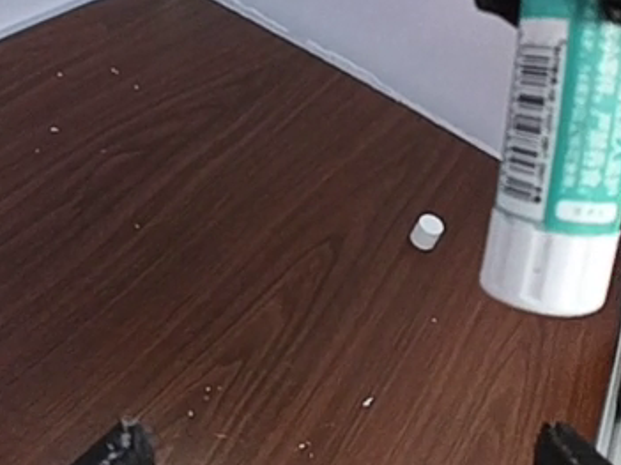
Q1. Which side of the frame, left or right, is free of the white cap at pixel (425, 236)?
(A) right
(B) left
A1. B

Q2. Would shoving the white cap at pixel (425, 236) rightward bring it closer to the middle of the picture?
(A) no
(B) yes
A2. A

